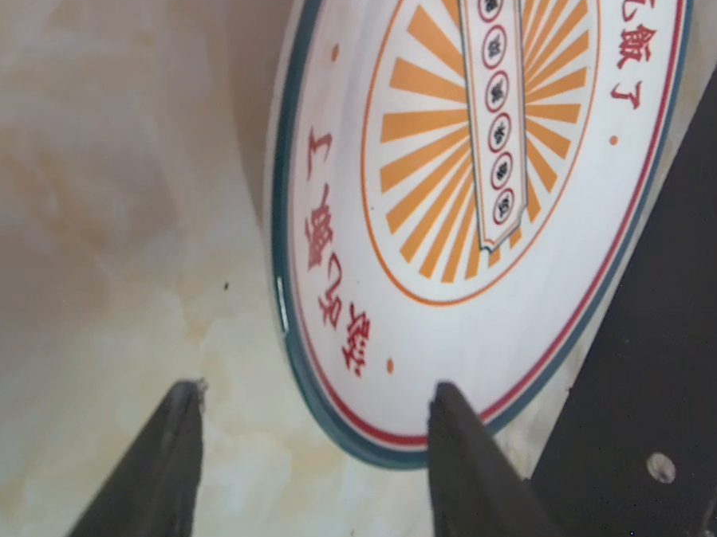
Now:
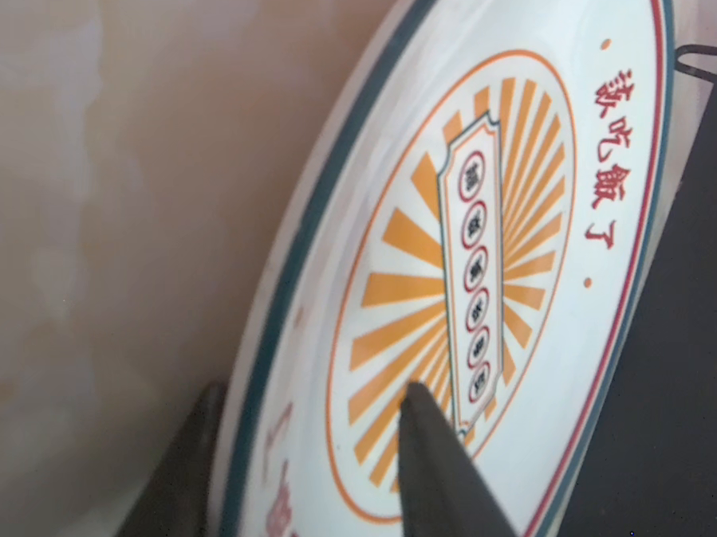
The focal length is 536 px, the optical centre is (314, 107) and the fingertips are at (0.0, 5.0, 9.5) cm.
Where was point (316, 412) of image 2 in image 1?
[352, 160]
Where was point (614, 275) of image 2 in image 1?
[639, 137]
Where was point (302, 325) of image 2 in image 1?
[336, 60]
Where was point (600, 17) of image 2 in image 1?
out of view
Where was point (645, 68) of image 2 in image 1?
out of view
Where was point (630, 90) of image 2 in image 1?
out of view
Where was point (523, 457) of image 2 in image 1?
[546, 292]
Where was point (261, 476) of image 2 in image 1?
[305, 168]
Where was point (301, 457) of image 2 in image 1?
[340, 192]
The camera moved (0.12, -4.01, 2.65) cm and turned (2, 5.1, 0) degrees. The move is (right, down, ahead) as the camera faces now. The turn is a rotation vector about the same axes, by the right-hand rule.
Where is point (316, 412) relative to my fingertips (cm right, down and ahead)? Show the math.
In image 1: (352, 160)
Lens distortion: small
Without the rotation = (352, 160) rotated by (-2, -5.1, 0) degrees = (304, 179)
Disparity in y = 179 - 412 = -233 px
Pixels from centre = 179 - 107 = 72 px
Depth = (focal length * move down - pixels from centre * move ahead) / disparity = (536 * (-4.01) - 72 * 2.65) / (-233) = (-2149.36 - 190.8) / (-233) = -2340.16 / (-233) = 10.0 cm
Right of the camera: about 0.1 cm
Down from the camera: about 5.3 cm
From the fingertips = (right, down, depth) - fingertips = (0.1, 5.3, 10.0) - (0.0, 5.0, 9.5) = (0.1, 0.3, 0.5) cm
Between the fingers? yes
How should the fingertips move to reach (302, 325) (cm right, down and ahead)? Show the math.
In image 1: (336, 60)
Lens distortion: small
Without the rotation = (336, 60) rotated by (-2, -5.1, 0) degrees = (288, 79)
Disparity in y = 79 - 325 = -246 px
Pixels from centre = 79 - 107 = -28 px
Depth = (focal length * move down - pixels from centre * move ahead) / disparity = (536 * (-4.01) - (-28) * 2.65) / (-246) = (-2149.36 - (-74.2)) / (-246) = -2075.16 / (-246) = 8.4 cm
Right of the camera: about -0.2 cm
Down from the camera: about 3.2 cm
From the fingertips = (right, down, depth) - fingertips = (-0.2, 3.2, 8.4) - (0.0, 5.0, 9.5) = (-0.2, -1.8, -1.1) cm
Between the fingers? no
